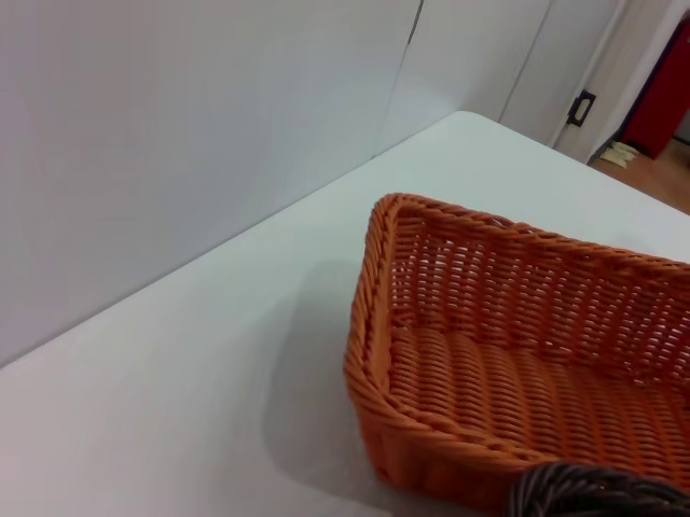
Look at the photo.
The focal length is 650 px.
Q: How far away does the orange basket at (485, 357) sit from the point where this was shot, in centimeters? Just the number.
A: 45.0
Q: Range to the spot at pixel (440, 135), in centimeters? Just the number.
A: 75.1
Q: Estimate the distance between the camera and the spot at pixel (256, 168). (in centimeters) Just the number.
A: 47.3
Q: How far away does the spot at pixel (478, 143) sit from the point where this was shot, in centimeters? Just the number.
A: 75.6
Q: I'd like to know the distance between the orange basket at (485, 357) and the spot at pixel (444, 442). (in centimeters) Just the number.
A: 16.9
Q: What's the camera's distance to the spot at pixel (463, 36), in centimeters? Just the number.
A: 67.3
